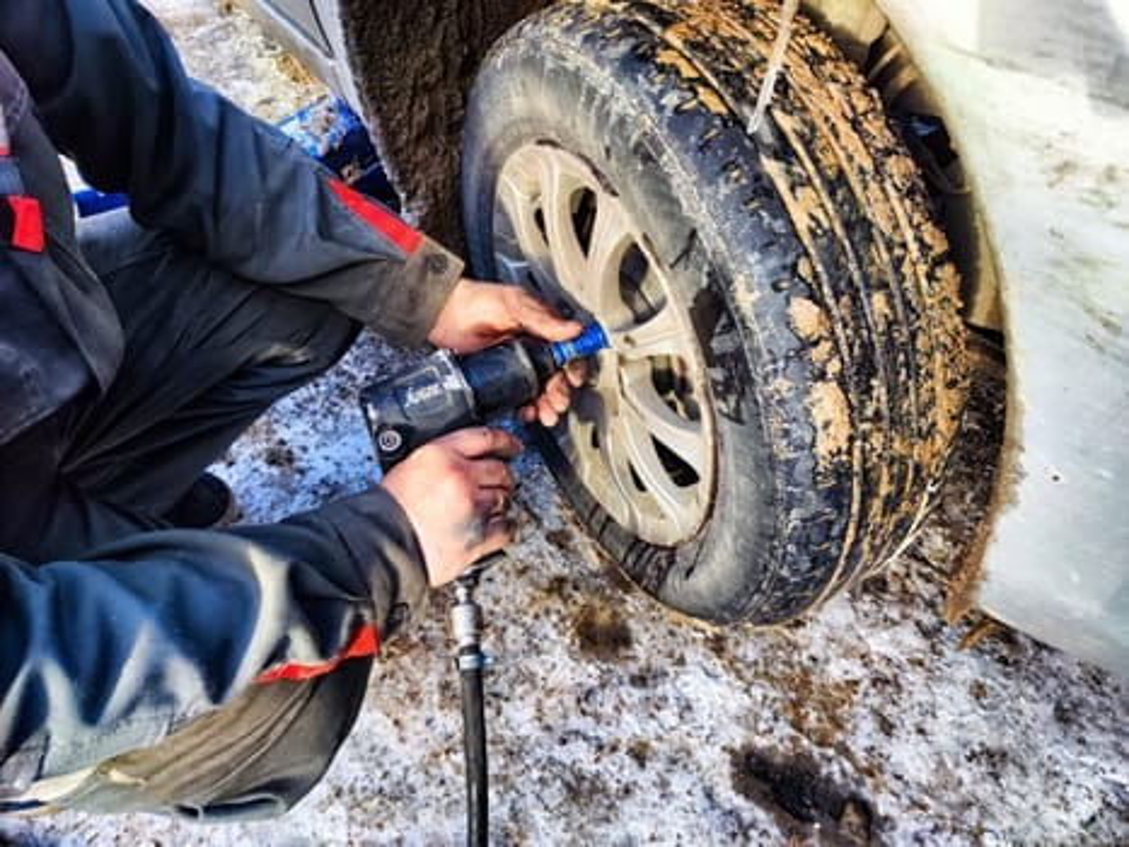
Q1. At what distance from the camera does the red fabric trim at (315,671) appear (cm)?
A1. 111.9

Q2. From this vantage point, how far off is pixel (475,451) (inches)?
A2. 46.9

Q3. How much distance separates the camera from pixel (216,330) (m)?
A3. 1.321

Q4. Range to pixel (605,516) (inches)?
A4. 55.6

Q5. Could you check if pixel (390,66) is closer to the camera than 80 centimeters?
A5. No.

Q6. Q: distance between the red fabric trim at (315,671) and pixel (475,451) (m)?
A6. 0.237

